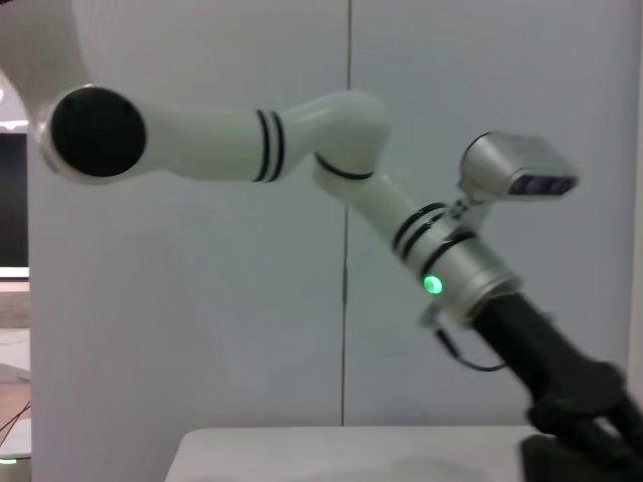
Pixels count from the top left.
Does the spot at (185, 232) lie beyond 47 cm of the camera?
Yes.
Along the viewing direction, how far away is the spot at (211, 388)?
Approximately 81.0 cm.
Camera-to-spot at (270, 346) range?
Approximately 80.7 cm.
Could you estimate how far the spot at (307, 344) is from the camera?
Approximately 80.8 cm.
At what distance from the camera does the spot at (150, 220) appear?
Approximately 78.7 cm.
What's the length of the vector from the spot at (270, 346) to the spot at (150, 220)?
Approximately 22.8 cm.
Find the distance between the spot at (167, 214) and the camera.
Approximately 78.7 cm.
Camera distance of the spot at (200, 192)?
Approximately 78.5 cm.
